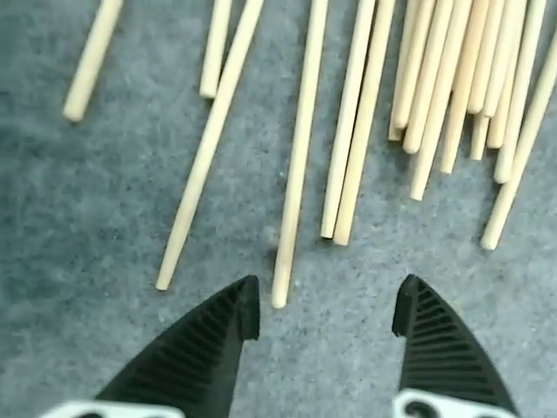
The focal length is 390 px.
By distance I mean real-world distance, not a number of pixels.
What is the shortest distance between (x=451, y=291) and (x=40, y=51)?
0.588 feet

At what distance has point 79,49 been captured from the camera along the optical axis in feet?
0.46

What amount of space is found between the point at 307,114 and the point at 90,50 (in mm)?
79

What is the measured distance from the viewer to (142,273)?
147 millimetres

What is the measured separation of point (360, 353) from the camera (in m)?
0.16

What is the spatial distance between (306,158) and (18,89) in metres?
0.10

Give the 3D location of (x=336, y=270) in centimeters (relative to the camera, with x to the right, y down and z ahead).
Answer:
(1.8, 2.4, 15.5)

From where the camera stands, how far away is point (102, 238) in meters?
0.14

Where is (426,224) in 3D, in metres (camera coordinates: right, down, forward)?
(0.055, 0.006, 0.159)

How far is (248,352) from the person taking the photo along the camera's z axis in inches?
5.99

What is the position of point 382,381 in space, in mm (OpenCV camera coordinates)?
(37, 69, 159)

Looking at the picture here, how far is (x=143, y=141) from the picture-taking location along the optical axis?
0.14 m

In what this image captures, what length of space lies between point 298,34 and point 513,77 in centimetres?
8.7

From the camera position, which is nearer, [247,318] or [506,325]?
[247,318]

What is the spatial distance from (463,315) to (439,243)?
3.2 centimetres

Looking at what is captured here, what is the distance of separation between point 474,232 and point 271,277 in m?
0.09

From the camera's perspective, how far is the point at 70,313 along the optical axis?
14.5 centimetres

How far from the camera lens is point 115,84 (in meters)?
0.14

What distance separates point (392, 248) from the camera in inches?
6.20
